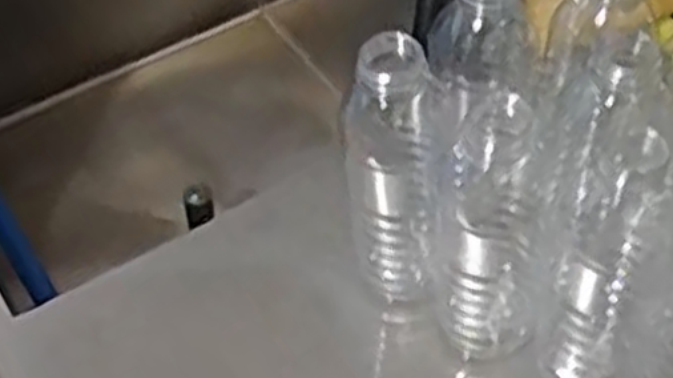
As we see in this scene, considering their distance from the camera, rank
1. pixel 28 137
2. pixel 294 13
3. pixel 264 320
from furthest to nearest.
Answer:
pixel 294 13
pixel 28 137
pixel 264 320

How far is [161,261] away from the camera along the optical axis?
590 mm

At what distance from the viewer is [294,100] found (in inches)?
47.77

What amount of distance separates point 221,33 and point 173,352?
30.21 inches

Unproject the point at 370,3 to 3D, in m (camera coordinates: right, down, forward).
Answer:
(0.043, -0.238, 1.312)

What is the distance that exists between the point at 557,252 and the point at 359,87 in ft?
0.493

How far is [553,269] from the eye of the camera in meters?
0.547

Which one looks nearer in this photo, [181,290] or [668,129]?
[668,129]

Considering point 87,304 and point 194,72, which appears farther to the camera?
point 194,72

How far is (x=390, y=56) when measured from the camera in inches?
18.49

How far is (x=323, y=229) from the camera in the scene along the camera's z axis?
597 mm

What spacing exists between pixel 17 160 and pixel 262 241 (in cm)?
71.4

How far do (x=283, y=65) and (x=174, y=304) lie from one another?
67.6 centimetres

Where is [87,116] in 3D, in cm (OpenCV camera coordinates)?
(-28.1, -8.2, 117.5)

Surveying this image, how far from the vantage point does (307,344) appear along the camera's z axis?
550 millimetres

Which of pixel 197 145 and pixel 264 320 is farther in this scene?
pixel 197 145

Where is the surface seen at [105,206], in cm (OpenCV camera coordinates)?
(-27.7, 2.1, 125.5)

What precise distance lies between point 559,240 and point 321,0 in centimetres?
81.0

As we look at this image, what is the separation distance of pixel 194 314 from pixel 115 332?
0.042 meters

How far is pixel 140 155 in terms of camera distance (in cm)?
120.7

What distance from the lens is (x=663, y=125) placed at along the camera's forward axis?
50.2cm

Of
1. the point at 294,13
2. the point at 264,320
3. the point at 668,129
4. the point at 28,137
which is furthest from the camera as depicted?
the point at 294,13

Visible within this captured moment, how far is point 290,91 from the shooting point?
1.208 meters
